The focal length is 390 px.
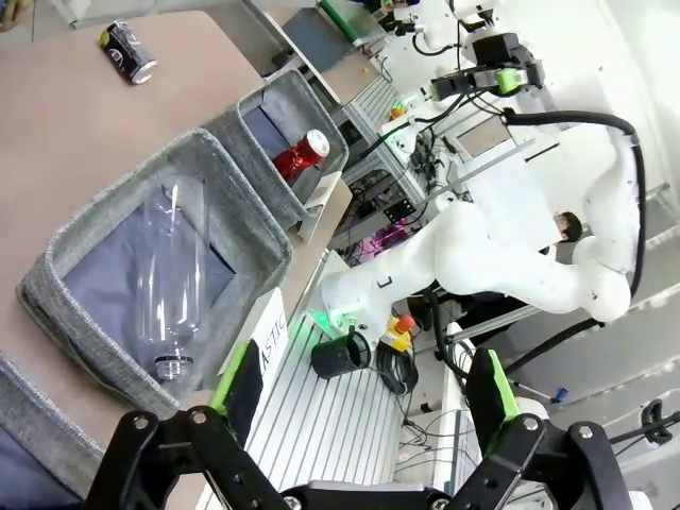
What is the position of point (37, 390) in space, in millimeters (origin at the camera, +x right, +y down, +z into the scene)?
(-221, 95, 208)

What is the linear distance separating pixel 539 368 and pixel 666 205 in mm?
1854

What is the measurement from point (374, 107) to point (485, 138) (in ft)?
2.94

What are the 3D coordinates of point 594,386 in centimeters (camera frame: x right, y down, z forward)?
(193.0, 95.3, 237.2)

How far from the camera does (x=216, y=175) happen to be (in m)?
0.48

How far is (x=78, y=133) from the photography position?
0.41 metres

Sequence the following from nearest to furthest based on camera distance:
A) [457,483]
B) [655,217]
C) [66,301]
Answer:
1. [66,301]
2. [457,483]
3. [655,217]

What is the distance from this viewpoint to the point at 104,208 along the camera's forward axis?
345 millimetres

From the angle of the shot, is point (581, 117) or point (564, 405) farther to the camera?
point (564, 405)

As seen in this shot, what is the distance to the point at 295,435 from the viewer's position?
2.208 feet

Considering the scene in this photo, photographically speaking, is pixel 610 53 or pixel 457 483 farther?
pixel 610 53

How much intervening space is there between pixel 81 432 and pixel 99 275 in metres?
0.20

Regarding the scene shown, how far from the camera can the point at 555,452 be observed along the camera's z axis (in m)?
0.09

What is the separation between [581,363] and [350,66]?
2.69m

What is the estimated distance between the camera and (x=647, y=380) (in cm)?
207.7

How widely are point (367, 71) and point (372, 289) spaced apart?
1.67 m

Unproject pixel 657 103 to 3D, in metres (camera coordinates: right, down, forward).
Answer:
(2.551, -1.263, 2.147)

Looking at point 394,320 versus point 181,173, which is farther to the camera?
point 394,320

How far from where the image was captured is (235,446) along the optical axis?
0.279 ft

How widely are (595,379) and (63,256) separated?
3.17 m

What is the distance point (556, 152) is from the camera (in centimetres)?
266.7

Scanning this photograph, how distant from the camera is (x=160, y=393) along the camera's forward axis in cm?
29.3

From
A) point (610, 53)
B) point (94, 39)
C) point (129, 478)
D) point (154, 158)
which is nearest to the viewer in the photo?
point (129, 478)
